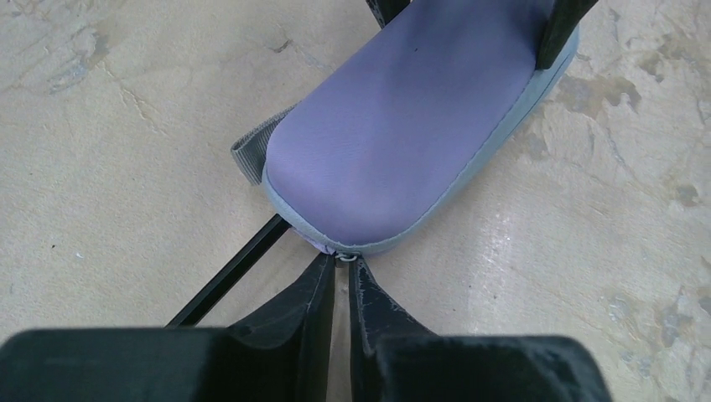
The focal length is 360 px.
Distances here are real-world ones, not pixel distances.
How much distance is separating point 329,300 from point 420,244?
8.6 centimetres

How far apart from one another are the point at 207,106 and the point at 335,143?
100mm

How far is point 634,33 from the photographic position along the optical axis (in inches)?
8.67

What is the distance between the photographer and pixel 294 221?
0.435ft

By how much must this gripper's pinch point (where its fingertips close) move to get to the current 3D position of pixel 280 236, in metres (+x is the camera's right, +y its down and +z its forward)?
(-0.028, -0.009, 0.014)

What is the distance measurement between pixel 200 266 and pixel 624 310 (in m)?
0.196

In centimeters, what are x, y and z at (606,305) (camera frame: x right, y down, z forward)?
(11.4, 4.8, 16.6)

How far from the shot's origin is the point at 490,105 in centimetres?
14.4

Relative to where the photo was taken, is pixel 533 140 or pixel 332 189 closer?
pixel 332 189

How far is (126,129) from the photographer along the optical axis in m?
0.186

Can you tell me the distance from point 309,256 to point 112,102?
0.447 feet

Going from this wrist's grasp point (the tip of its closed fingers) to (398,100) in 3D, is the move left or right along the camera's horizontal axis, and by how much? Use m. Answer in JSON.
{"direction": "right", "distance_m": 0.022}

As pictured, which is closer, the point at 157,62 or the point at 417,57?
the point at 417,57

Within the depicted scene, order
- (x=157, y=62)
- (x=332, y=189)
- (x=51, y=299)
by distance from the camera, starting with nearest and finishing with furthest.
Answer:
(x=332, y=189)
(x=51, y=299)
(x=157, y=62)

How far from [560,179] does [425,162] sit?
0.315ft

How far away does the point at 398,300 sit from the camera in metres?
0.163

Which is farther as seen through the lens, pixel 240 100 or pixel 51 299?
pixel 240 100

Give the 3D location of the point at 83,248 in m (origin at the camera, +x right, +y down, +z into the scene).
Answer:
(-0.128, 0.021, 0.165)

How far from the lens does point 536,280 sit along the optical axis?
16.8 cm

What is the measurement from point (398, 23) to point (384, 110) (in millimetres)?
44

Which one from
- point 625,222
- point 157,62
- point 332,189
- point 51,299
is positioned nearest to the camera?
point 332,189

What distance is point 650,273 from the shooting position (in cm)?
17.1

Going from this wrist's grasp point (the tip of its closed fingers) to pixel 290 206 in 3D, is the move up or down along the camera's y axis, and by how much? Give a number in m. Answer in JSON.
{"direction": "up", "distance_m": 0.023}

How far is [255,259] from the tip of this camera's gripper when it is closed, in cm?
3.9

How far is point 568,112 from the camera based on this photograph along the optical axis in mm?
199

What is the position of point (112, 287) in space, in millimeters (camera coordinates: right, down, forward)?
(-111, 38, 160)

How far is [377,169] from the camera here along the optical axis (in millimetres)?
129
